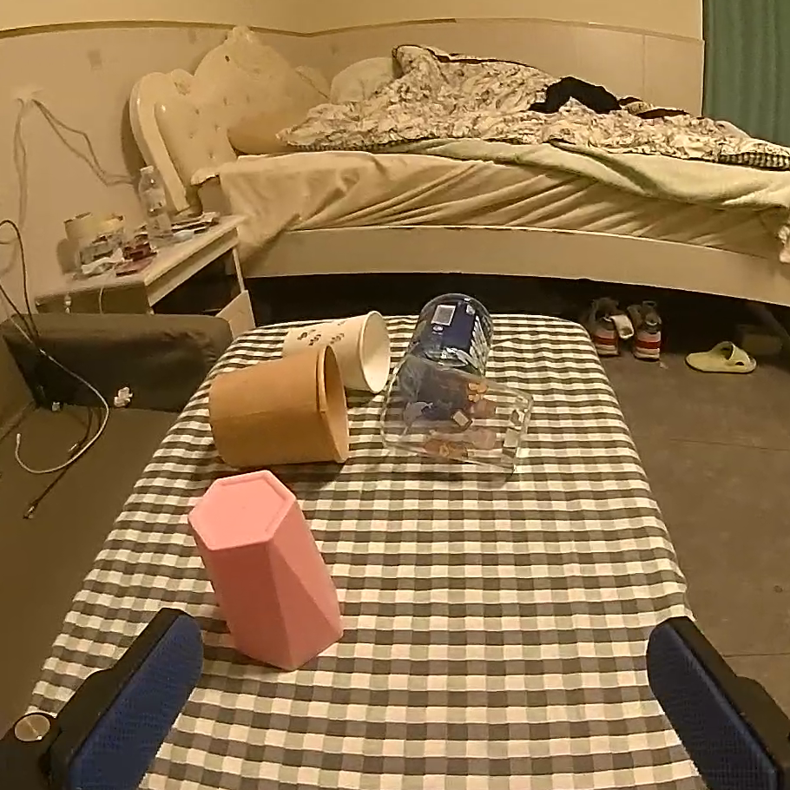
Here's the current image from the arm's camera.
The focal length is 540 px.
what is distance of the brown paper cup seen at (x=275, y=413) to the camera Maybe 35.0 centimeters.
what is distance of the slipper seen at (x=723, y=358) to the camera Maybe 144.8 centimeters.
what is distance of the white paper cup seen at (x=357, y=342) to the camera Maybe 43.0 centimeters.
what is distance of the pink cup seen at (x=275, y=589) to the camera Maybe 23.5 centimeters.
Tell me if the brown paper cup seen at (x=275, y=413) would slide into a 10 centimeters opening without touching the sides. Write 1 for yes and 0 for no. 1
